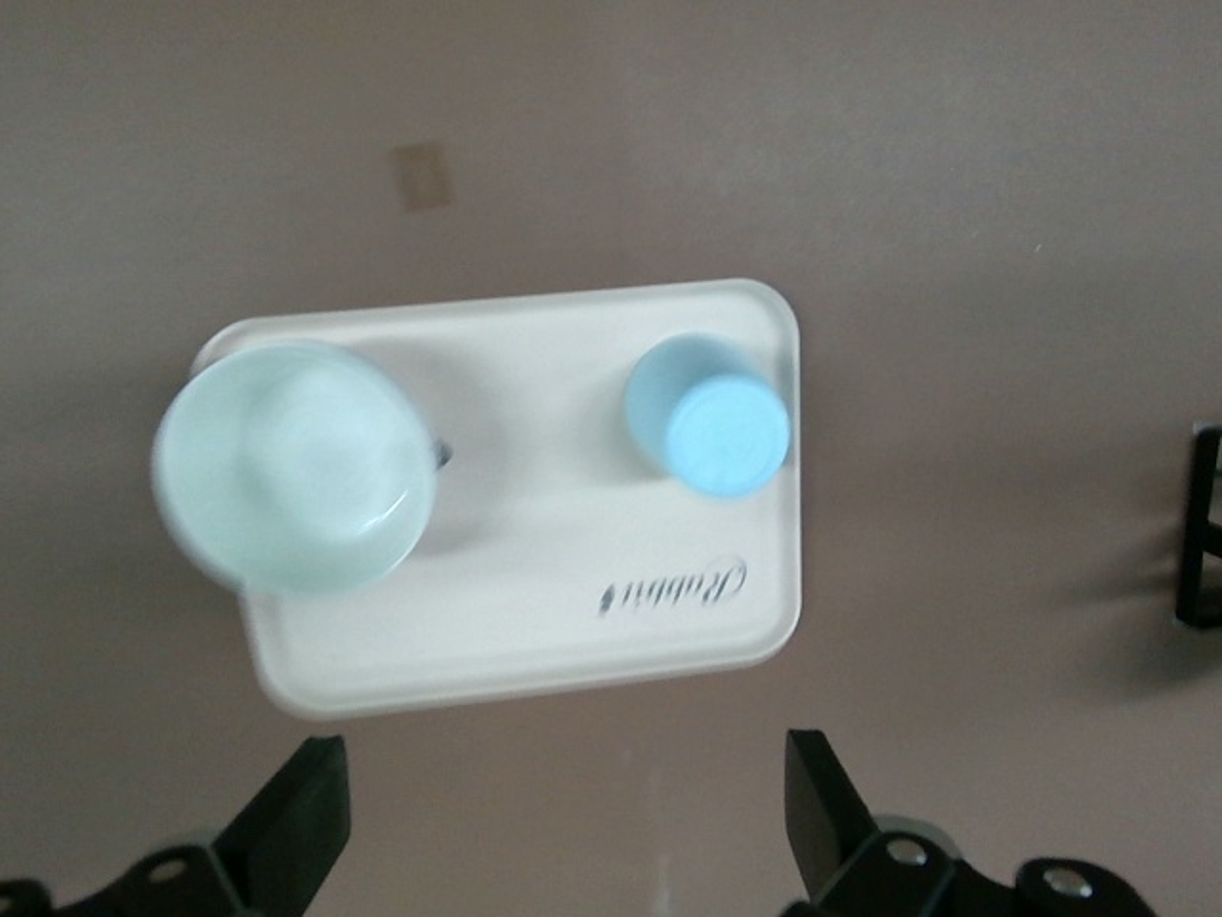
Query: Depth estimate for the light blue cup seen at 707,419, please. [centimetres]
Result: Estimated at 31.4 cm.
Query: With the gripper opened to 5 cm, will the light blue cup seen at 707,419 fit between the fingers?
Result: Nope
